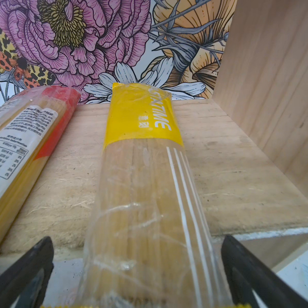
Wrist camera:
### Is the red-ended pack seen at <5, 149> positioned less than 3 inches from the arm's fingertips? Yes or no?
No

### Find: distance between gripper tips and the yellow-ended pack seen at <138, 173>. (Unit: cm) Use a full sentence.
The gap from the gripper tips to the yellow-ended pack seen at <138, 173> is around 4.0 centimetres.

